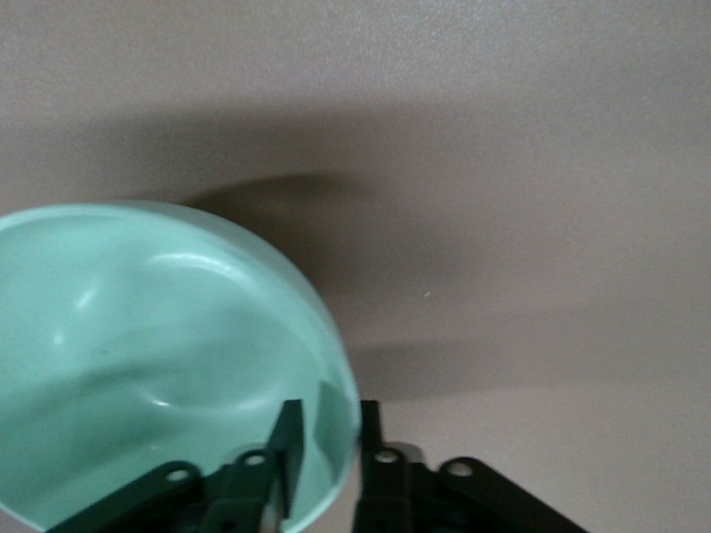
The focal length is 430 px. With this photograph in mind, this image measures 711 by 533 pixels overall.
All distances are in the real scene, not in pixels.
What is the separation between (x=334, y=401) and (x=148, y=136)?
0.370 ft

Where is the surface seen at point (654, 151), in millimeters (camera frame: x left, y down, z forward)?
(-102, -40, 146)

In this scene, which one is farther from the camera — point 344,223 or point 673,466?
point 673,466

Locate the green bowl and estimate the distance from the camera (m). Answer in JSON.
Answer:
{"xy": [133, 333], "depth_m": 0.162}

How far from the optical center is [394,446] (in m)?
0.124

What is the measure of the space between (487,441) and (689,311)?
9.9cm

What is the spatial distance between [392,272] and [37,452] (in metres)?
0.138

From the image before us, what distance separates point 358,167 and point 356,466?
0.453 feet

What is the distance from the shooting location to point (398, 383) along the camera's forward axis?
0.185 meters

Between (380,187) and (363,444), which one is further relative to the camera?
(380,187)

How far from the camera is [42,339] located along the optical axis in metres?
0.147

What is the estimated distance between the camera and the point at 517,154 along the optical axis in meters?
0.148

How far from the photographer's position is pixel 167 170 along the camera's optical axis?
0.152 meters

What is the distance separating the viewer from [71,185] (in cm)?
15.5

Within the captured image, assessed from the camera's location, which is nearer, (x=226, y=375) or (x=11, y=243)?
(x=11, y=243)

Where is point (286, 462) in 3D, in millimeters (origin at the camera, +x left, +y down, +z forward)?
(22, 59, 129)

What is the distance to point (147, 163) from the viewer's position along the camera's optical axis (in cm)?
15.1

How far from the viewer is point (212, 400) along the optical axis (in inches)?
6.87
